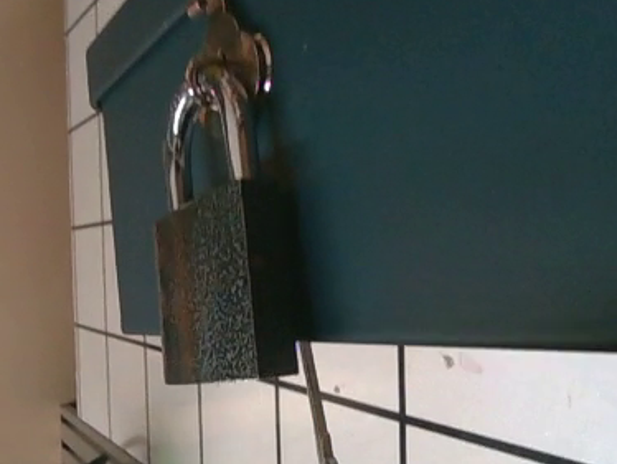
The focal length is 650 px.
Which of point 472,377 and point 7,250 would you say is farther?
point 7,250

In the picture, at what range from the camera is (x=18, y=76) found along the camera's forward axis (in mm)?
714

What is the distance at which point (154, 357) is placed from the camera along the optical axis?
496 millimetres

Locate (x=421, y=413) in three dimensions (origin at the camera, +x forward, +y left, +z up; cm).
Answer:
(25.3, -4.5, -7.2)

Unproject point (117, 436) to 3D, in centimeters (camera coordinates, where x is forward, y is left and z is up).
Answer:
(57.2, 16.9, -18.2)

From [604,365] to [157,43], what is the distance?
0.498 feet

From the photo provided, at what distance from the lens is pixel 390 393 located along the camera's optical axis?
269 millimetres

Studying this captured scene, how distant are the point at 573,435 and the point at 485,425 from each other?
0.036 m

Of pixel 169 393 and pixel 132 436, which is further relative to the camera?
pixel 132 436

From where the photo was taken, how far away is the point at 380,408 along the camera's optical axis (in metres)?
0.274

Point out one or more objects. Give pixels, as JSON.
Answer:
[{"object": "thin silver key", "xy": [322, 423]}]

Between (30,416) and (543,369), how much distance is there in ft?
2.156

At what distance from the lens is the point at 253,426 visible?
0.368 metres

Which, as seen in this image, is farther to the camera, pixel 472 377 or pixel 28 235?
pixel 28 235

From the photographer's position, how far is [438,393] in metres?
0.246

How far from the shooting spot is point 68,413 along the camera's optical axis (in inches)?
27.74

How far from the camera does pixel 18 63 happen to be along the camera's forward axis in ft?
2.346

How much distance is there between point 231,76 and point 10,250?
2.210ft
